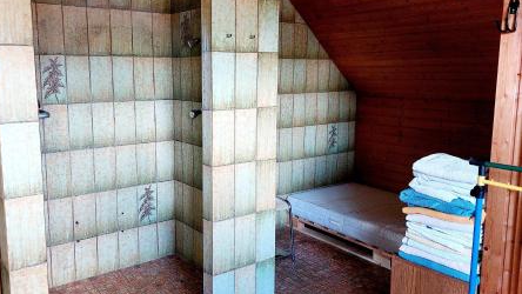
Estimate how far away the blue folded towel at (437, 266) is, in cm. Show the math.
Edges: (398, 253), (468, 279)
Actual size ~ 40.6 cm
Apparent size = sqrt((468 - 398)**2 + (279 - 253)**2) = 75 px
Focal length ~ 440 px
Distance from the camera = focal length * actual size / apparent size = 440 * 40.6 / 75 = 238.2 cm
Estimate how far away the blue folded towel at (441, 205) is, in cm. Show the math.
Edges: (399, 194), (474, 210)
Actual size ~ 40.8 cm
Apparent size = sqrt((474 - 399)**2 + (210 - 194)**2) = 77 px
Distance from the camera = focal length * actual size / apparent size = 440 * 40.8 / 77 = 233.1 cm
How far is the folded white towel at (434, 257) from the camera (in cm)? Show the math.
Edges: (399, 249), (469, 268)
Actual size ~ 39.1 cm
Apparent size = sqrt((469 - 399)**2 + (268 - 249)**2) = 73 px
Distance from the camera = focal length * actual size / apparent size = 440 * 39.1 / 73 = 235.7 cm
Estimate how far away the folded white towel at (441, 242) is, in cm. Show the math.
Edges: (405, 234), (470, 250)
Actual size ~ 35.9 cm
Apparent size = sqrt((470 - 405)**2 + (250 - 234)**2) = 67 px
Distance from the camera = focal length * actual size / apparent size = 440 * 35.9 / 67 = 235.8 cm
